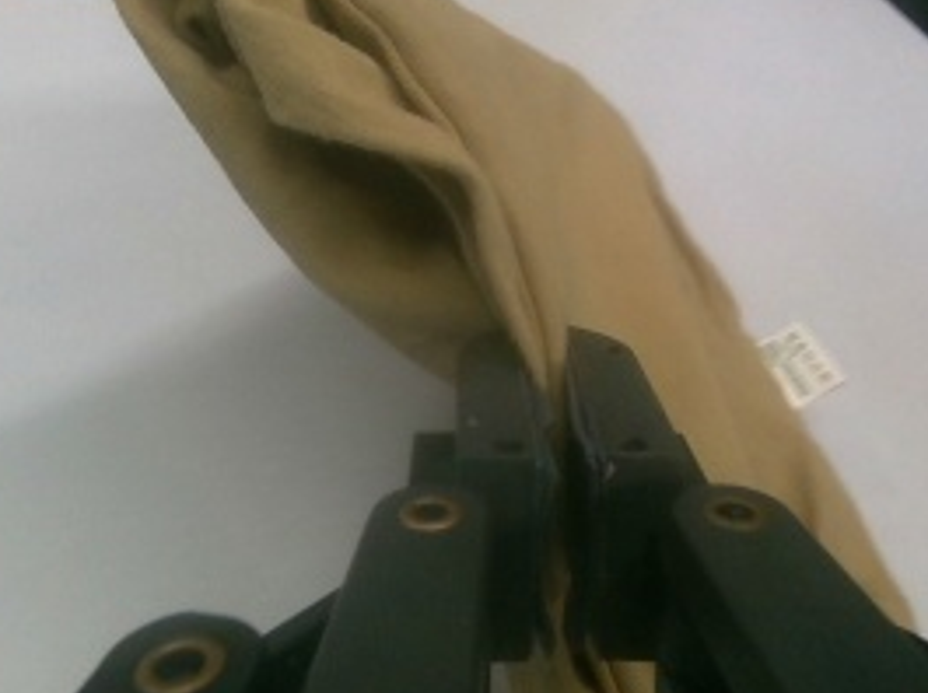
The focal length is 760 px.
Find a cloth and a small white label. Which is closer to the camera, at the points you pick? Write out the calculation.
Cloth: at (495, 190), depth ≈ 10.7 cm
Small white label: at (796, 362), depth ≈ 25.7 cm
Depths: 10.7 < 25.7
Closer to the camera: cloth
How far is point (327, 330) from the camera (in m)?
0.203
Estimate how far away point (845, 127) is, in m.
0.358
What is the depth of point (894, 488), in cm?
23.8
